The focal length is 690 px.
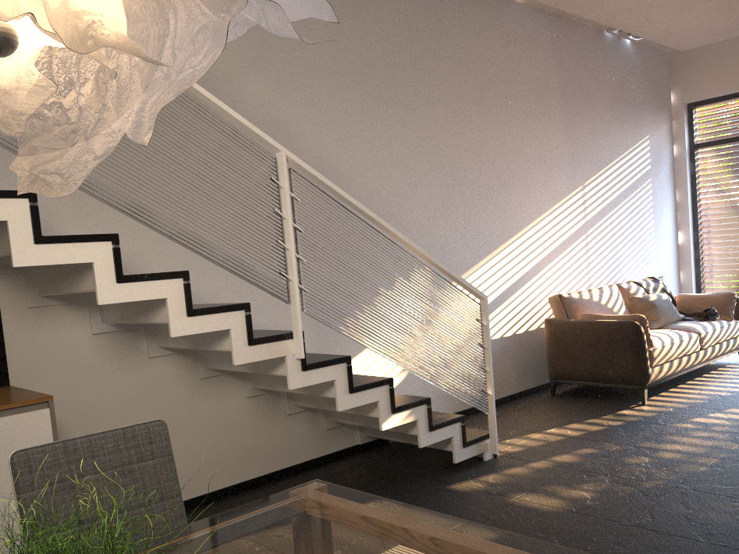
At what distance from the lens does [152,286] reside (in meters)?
2.90

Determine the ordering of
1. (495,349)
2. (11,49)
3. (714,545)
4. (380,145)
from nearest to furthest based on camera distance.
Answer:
(11,49)
(714,545)
(380,145)
(495,349)

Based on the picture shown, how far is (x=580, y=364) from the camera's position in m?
5.85

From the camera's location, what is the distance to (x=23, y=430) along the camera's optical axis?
9.15 ft

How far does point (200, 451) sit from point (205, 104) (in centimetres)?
204

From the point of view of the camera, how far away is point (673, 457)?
4.11 metres

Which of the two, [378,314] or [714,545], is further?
[378,314]

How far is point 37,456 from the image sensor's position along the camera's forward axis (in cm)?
180

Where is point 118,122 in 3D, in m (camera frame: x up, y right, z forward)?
(0.25, -0.40, 1.13)

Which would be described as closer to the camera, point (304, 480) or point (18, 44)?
point (18, 44)

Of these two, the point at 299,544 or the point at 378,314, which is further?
the point at 378,314

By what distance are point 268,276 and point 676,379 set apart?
4693mm

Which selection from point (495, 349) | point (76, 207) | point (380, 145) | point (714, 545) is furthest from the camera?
point (495, 349)

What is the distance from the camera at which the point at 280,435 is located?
4.38 metres

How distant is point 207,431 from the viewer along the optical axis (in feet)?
13.2

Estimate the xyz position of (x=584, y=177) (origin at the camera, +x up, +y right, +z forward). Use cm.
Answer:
(100, 218, 705)

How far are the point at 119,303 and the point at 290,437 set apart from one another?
5.03ft

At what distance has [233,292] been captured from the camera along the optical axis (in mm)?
4200

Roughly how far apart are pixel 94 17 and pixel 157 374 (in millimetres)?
3109

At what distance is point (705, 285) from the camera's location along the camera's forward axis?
334 inches

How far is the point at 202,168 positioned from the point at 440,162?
9.38 feet

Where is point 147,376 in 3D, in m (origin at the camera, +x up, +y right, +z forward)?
(-0.55, -1.23, 3.80)

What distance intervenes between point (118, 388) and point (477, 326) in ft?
6.96
